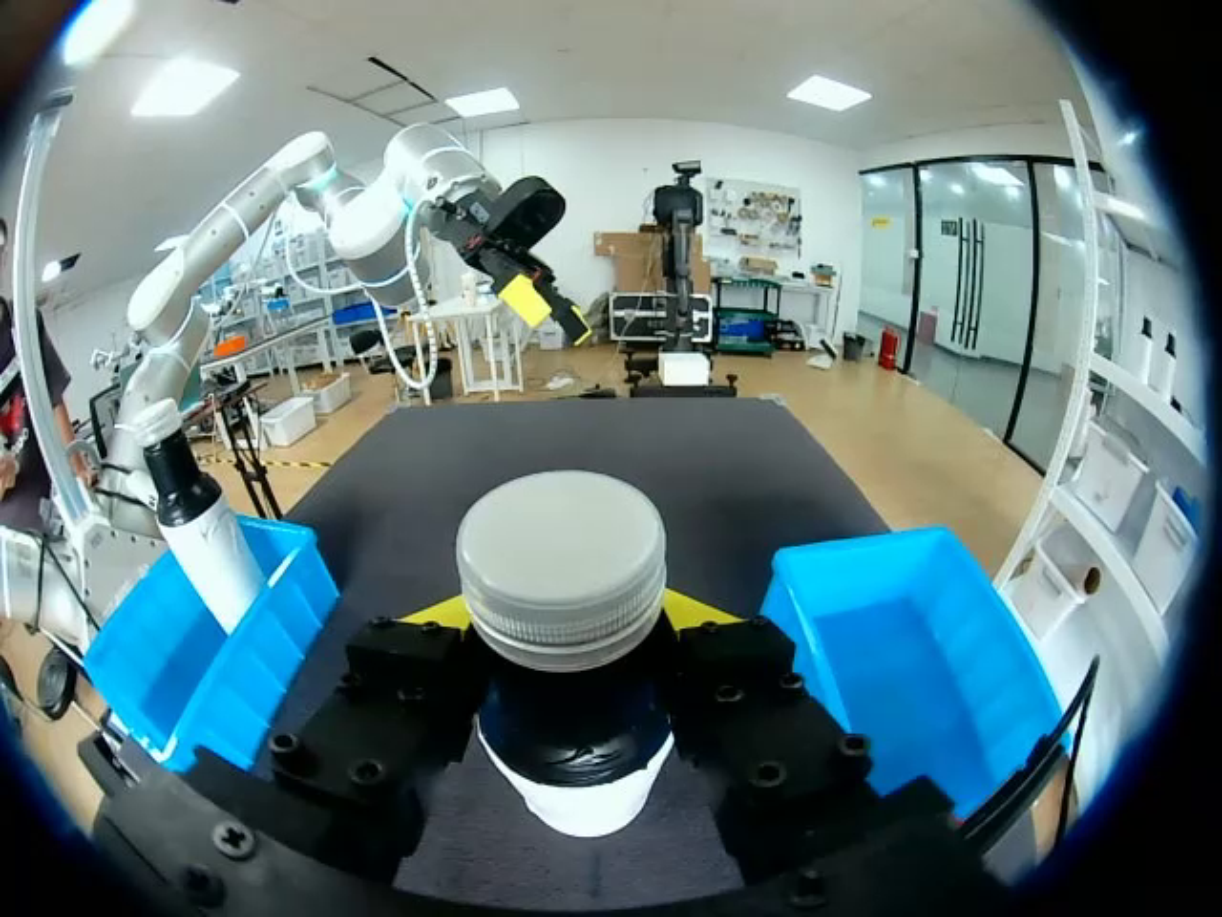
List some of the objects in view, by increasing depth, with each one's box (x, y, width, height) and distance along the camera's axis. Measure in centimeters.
- white storage bin: [262, 395, 55, 52], 224.8 cm
- white storage bin: [311, 373, 40, 42], 266.7 cm
- white table: [405, 294, 118, 107], 289.9 cm
- red fire extinguisher: [878, 327, 21, 44], 323.6 cm
- cardboard box: [594, 231, 116, 63], 351.4 cm
- white pegboard: [705, 176, 97, 84], 359.1 cm
- blue plastic bin: [332, 302, 65, 25], 368.2 cm
- white storage bin: [537, 319, 28, 31], 399.1 cm

